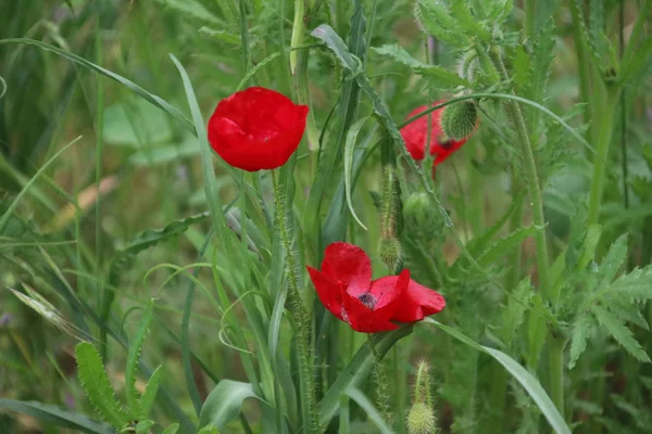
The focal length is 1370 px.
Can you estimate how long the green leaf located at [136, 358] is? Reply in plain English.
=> 6.1 centimeters or so.
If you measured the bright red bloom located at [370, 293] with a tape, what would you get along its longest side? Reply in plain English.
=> Somewhere around 7.4 centimeters.
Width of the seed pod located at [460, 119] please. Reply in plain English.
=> 2.1 centimeters, roughly.
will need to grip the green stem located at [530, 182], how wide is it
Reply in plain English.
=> About 0.5 centimeters, judging by the image.
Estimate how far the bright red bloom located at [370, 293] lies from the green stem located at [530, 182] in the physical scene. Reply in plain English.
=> Close to 11.4 centimeters.
